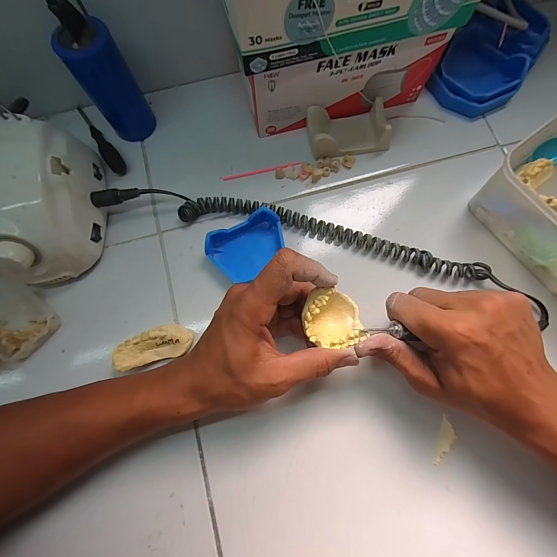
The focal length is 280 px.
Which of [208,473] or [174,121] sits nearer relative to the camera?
[208,473]

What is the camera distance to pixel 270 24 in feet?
0.693

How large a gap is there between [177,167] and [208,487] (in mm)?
349

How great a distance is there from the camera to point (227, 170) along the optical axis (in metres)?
0.393

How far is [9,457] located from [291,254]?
236 mm

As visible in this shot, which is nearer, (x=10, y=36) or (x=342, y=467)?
(x=342, y=467)

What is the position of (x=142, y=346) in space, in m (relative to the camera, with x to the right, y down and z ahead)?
(-0.128, 0.064, 0.262)

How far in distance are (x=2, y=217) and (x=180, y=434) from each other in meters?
0.243

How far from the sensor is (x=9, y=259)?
23.0 centimetres

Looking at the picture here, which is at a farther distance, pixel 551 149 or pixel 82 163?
pixel 551 149

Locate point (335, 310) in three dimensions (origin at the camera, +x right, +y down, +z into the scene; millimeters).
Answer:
(48, 27, 240)

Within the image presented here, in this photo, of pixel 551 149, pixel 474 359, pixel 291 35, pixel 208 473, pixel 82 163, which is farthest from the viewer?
pixel 551 149

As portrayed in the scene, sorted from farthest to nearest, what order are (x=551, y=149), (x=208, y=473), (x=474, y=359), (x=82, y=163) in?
1. (x=551, y=149)
2. (x=82, y=163)
3. (x=208, y=473)
4. (x=474, y=359)

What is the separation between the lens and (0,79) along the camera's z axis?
31.5cm

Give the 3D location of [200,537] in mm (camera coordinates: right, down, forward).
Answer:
(-66, 220, 239)

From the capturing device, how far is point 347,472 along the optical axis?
251 mm

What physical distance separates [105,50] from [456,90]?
14.55 inches

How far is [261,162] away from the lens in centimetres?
41.2

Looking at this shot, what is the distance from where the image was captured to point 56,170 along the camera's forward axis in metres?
0.251

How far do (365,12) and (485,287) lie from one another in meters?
0.270

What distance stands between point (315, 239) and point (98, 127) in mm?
293

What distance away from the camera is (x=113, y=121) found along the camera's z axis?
1.009 ft

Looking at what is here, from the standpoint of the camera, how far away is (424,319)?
211 millimetres
